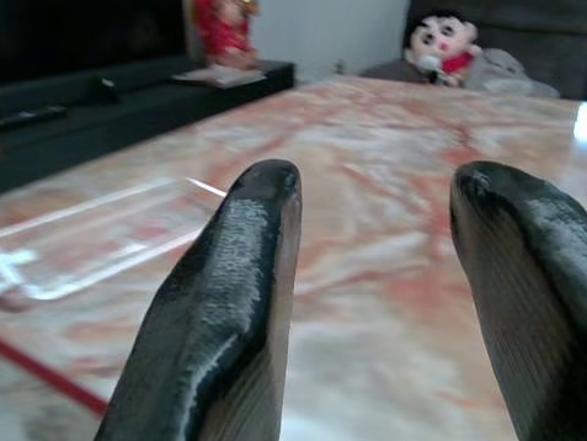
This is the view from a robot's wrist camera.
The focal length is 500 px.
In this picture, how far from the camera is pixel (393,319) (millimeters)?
308 mm from the camera.
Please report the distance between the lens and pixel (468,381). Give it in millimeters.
About 264 mm from the camera.
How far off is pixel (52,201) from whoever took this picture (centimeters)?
Depth: 45.7 cm.
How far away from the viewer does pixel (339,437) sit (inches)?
It's roughly 9.2 in from the lens.
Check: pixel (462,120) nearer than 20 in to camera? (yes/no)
no
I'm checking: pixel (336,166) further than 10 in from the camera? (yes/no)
yes
